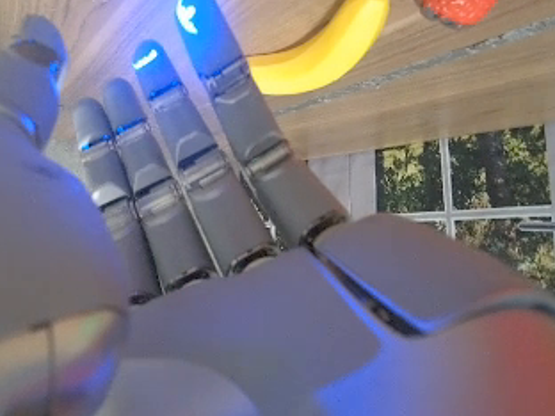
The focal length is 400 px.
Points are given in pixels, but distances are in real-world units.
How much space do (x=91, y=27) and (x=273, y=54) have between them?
15.7 centimetres

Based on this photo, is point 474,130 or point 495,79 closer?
point 495,79

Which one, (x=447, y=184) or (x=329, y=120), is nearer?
(x=329, y=120)

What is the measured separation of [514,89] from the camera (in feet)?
1.495

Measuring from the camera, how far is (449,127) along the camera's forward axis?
0.587 meters

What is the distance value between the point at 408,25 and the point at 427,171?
37.5cm

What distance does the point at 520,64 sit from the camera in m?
0.395

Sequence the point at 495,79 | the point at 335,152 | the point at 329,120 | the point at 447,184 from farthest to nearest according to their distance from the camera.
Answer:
the point at 335,152
the point at 447,184
the point at 329,120
the point at 495,79

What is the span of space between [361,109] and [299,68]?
197mm

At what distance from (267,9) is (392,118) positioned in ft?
0.982

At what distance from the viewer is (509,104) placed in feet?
1.620

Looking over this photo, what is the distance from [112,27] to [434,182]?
51.5cm

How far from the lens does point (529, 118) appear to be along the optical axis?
1.788ft

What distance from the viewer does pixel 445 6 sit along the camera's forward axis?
0.229m

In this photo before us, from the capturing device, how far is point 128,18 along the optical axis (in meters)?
0.289

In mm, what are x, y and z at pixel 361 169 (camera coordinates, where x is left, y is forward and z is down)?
(-138, 751, -64)

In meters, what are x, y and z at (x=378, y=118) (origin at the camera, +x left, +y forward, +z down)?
(-0.121, 0.548, -0.107)

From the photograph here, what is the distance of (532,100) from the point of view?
1.584 ft

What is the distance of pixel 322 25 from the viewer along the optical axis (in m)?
0.315

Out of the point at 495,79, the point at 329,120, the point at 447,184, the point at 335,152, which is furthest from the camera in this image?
the point at 335,152

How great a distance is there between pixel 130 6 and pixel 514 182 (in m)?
0.517

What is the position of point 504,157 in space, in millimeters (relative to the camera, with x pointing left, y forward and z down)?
(-281, 597, -63)
